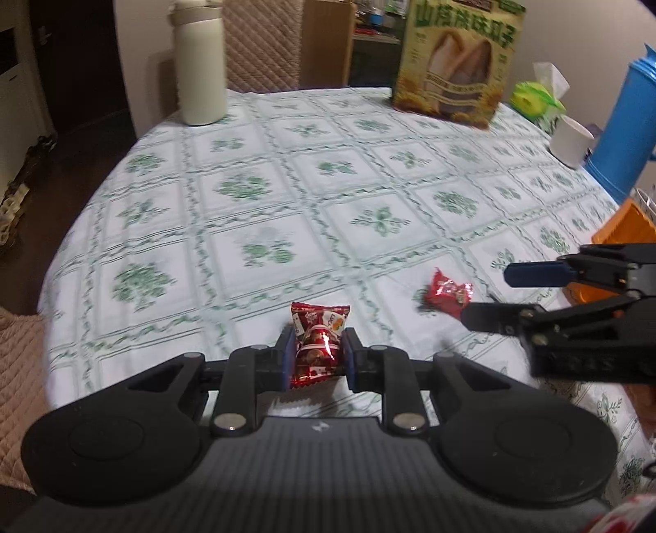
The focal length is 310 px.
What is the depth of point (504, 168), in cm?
36.6
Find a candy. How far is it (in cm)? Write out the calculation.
Location: (449, 293)
Endpoints: (440, 311), (454, 281)
Size in the image = √((454 - 440)² + (311 - 281)²) = 33 px
Actual size ≈ 2.3 cm
Distance from the camera = focal length × actual size / size in the image = 310 × 2.3 / 33 = 21.6 cm
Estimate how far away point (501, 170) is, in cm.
36.1
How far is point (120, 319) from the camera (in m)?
0.178
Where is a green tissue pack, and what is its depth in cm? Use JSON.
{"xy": [533, 98], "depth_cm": 54.2}
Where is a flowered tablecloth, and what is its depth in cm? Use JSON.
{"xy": [286, 197], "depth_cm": 27.3}
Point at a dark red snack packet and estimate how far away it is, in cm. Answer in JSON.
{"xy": [316, 348], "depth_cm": 13.7}
